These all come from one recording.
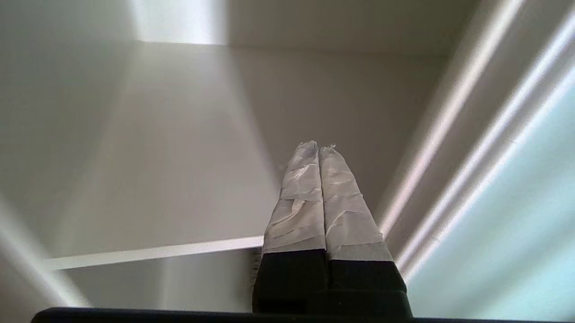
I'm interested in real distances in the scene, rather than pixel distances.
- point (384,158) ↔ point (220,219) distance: 24.2 cm
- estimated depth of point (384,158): 40.8 cm
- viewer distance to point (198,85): 45.8 cm
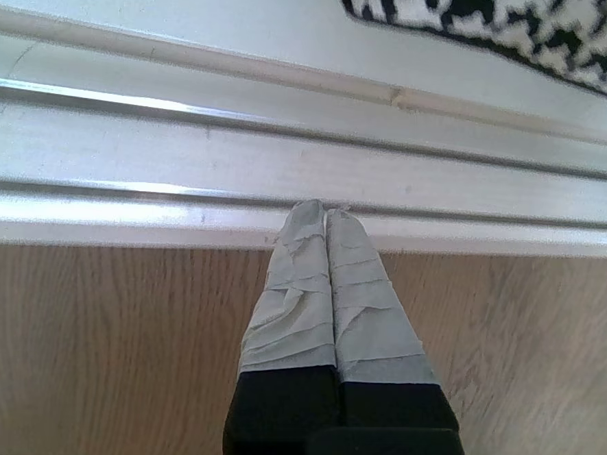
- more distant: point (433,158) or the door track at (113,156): point (433,158)
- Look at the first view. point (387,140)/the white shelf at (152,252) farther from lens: point (387,140)
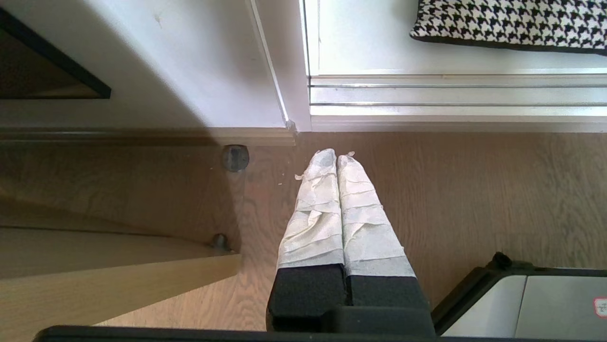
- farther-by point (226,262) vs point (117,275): 28.5 cm
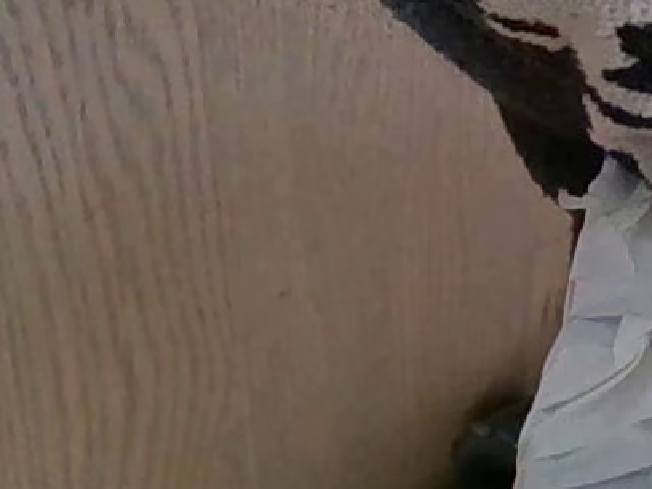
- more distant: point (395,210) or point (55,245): point (395,210)
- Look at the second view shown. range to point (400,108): 26.6 cm
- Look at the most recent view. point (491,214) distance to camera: 45.4 cm
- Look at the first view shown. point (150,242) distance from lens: 26.8 cm
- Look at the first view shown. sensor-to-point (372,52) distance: 63.6 cm
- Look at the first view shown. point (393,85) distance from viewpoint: 55.5 cm
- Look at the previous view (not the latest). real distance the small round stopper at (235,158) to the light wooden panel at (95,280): 47.3 cm
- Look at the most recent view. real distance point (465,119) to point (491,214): 5.3 cm
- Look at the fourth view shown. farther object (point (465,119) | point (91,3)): point (465,119)
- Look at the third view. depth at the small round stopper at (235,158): 68.2 cm
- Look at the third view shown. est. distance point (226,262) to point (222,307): 14.6 cm
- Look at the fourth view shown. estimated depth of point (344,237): 42.2 cm
